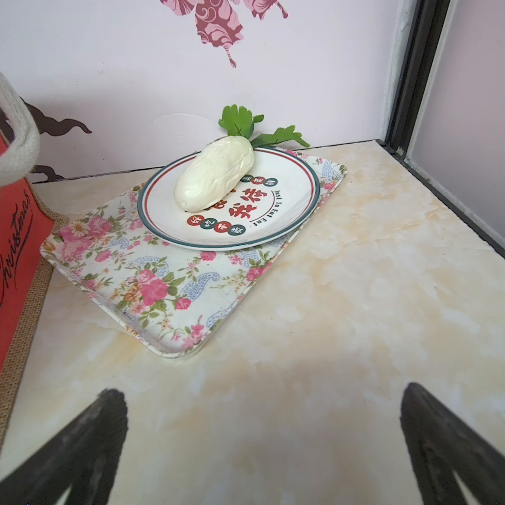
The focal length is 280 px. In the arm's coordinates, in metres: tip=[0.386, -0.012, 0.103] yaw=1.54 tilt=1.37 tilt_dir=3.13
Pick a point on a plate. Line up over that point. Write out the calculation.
Plate: pixel (272, 200)
Spot straight below the gripper: (275, 491)
Gap right in the picture ≈ 0.002 m
Gap up in the picture ≈ 0.242 m
Picture right, in the arm's axes = (cos(yaw), sin(yaw)) = (cos(1.54), sin(1.54)) = (0.031, 1.000)
Picture up, in the arm's axes = (-sin(yaw), cos(yaw)) = (-1.000, 0.031)
Move = gap right · picture right + gap up · picture up = 0.002 · (0.031, 1.000) + 0.242 · (-1.000, 0.031) = (-0.242, 0.010) m
Goal = tip + move = (0.386, -0.012) + (-0.242, 0.010) = (0.144, -0.002) m
Distance to move = √((-0.242)² + 0.010²) = 0.242 m
Already lined up (within 0.02 m)? 0.242 ≥ 0.02, so no
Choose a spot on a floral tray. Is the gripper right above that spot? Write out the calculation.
Floral tray: pixel (168, 290)
Spot straight below the gripper: (275, 491)
Gap right in the picture ≈ -0.091 m
Gap up in the picture ≈ 0.128 m
Picture right, in the arm's axes = (cos(yaw), sin(yaw)) = (cos(1.54), sin(1.54)) = (0.031, 1.000)
Picture up, in the arm's axes = (-sin(yaw), cos(yaw)) = (-1.000, 0.031)
Move = gap right · picture right + gap up · picture up = -0.091 · (0.031, 1.000) + 0.128 · (-1.000, 0.031) = (-0.131, -0.087) m
Goal = tip + move = (0.386, -0.012) + (-0.131, -0.087) = (0.255, -0.099) m
Distance to move = √((-0.131)² + (-0.087)²) = 0.157 m
Lined up (within 0.02 m)? 0.157 ≥ 0.02, so no
